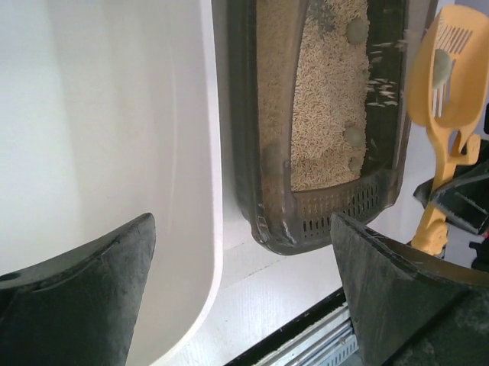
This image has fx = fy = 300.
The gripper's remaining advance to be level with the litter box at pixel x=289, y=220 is 7.6 centimetres.
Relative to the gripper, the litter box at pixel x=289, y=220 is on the right.
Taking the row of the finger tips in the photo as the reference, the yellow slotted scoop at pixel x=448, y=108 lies above it.
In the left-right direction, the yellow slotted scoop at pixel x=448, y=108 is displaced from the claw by 19.6 centimetres right.
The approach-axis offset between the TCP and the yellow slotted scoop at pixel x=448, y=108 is 15.2 centimetres.
